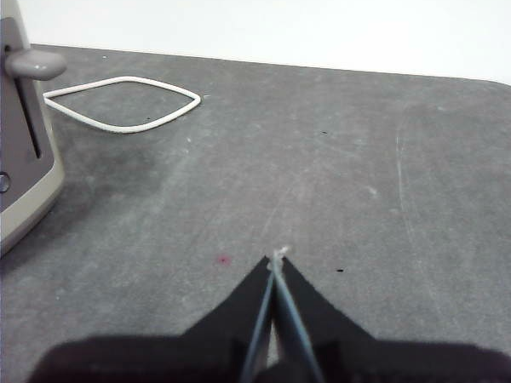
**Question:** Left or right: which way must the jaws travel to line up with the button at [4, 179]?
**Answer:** Left, that's it.

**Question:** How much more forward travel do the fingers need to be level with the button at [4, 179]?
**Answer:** About 12.1 cm along the axis.

